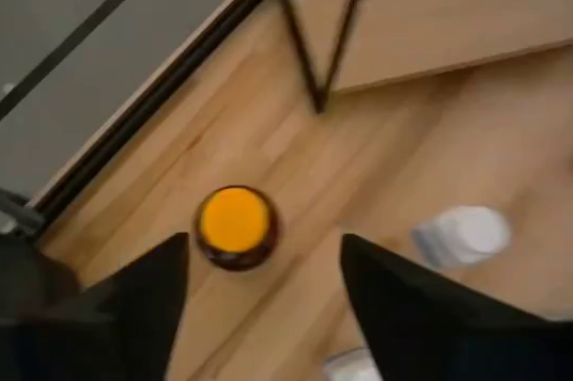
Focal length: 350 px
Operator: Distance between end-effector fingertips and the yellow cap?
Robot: 14 centimeters
